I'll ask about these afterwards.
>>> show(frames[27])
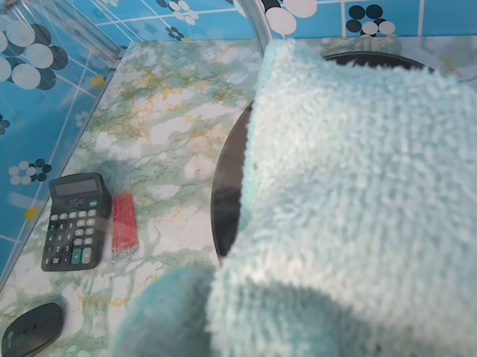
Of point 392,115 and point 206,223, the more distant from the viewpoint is point 206,223.
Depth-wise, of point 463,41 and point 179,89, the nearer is point 463,41.
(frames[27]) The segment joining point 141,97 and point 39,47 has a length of 241 mm.
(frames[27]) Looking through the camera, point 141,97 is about 648 mm away.
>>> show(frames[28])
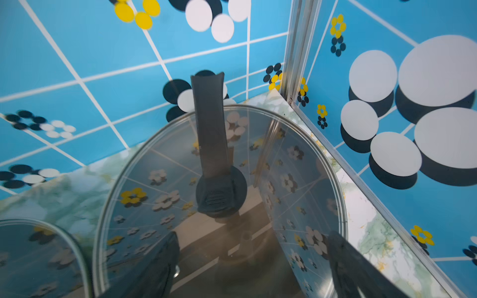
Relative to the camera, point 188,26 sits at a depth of 279 mm.
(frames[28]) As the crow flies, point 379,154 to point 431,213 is 111 mm.
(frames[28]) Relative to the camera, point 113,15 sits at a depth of 229 mm.
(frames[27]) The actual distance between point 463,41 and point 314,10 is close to 225 mm.
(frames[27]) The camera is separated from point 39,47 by 687 mm.
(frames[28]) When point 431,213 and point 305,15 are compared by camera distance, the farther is point 305,15.
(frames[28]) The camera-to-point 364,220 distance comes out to 293 mm.
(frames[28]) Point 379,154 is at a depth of 319 mm.
